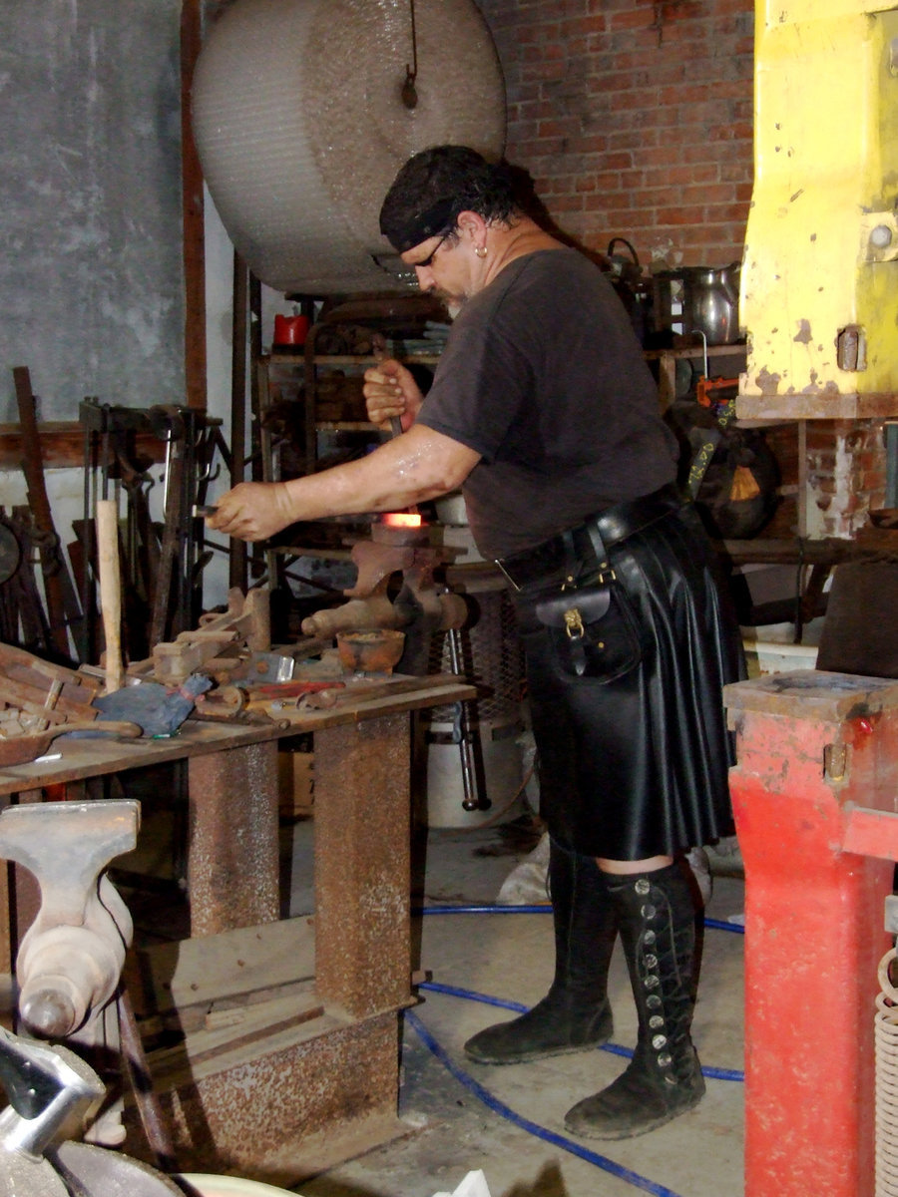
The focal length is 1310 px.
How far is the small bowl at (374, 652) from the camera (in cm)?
268.8
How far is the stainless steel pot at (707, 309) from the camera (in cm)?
485.9
